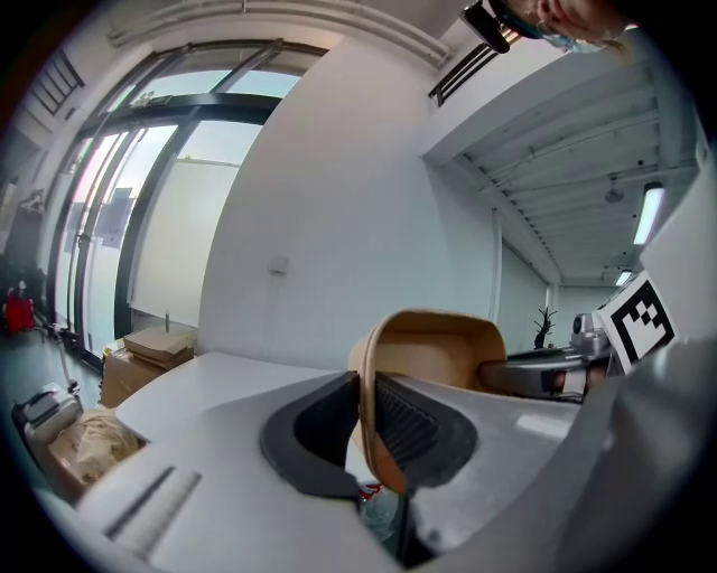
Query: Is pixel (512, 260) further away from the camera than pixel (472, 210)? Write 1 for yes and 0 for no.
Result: 1
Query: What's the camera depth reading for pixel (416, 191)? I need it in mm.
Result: 1104 mm.
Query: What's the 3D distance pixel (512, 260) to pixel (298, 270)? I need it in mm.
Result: 2892 mm.
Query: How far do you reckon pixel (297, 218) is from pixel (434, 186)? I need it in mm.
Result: 1092 mm.
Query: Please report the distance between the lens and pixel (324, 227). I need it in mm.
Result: 872 mm.
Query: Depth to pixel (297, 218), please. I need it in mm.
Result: 819 mm.
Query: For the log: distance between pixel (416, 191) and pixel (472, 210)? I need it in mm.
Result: 724 mm.
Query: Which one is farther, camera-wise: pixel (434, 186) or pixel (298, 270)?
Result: Pixel (434, 186).
